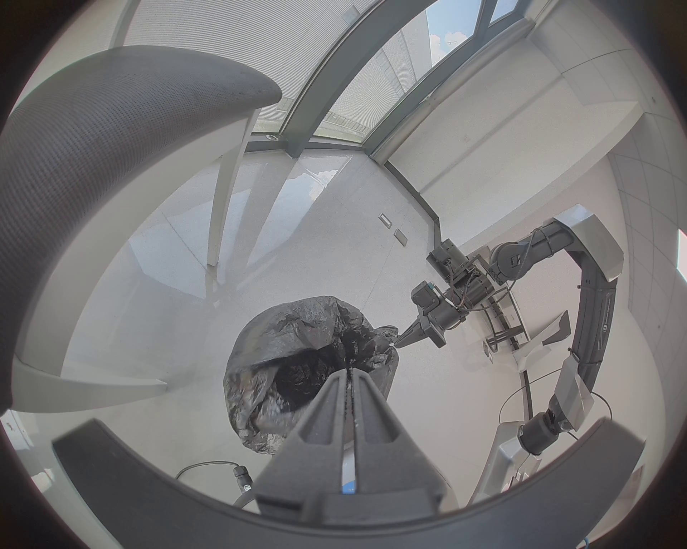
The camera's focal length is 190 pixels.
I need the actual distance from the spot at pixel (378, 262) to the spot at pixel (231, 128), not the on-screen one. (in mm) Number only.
849

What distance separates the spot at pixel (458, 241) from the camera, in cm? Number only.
145.0

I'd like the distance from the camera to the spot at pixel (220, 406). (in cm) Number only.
29.9

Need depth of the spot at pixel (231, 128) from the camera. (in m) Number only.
0.155

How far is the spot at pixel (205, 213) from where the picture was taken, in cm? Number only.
48.0

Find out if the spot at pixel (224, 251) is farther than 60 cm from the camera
No.

